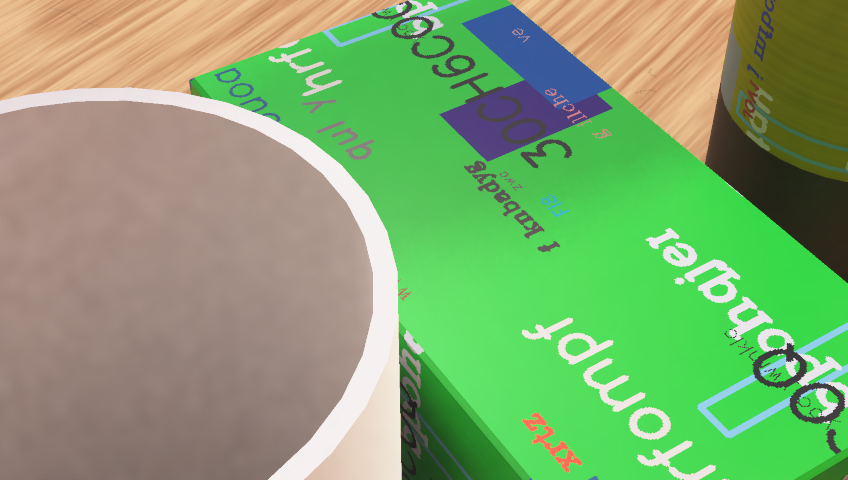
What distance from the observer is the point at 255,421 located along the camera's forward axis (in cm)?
23.7

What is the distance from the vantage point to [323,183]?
180mm

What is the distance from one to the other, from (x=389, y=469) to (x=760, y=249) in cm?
7.8

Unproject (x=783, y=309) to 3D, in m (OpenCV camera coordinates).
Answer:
(0.055, 0.011, 0.205)

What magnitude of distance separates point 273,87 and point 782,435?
0.111m

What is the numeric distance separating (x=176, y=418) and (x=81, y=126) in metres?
0.068

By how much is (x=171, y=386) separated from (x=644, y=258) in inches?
3.35

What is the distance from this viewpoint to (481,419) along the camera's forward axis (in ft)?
0.621

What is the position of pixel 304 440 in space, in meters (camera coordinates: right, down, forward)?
(-0.021, 0.035, 0.231)

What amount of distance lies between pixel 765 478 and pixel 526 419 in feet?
0.110

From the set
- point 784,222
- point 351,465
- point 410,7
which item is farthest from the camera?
point 784,222

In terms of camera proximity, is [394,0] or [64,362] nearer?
[64,362]

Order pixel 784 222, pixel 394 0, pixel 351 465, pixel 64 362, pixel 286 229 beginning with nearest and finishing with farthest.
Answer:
1. pixel 351 465
2. pixel 286 229
3. pixel 64 362
4. pixel 784 222
5. pixel 394 0

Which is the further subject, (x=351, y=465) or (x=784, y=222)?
(x=784, y=222)

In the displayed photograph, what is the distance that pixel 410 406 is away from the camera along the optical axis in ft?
0.691

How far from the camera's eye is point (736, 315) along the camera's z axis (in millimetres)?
204

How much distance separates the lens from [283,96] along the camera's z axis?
242 mm

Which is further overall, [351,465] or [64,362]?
[64,362]

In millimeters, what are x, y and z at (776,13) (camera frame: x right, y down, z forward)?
(71, -46, 270)

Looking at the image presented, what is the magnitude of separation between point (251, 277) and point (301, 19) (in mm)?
197

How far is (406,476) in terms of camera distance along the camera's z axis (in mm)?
226

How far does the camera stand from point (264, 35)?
38.8cm

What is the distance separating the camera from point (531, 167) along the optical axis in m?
0.228
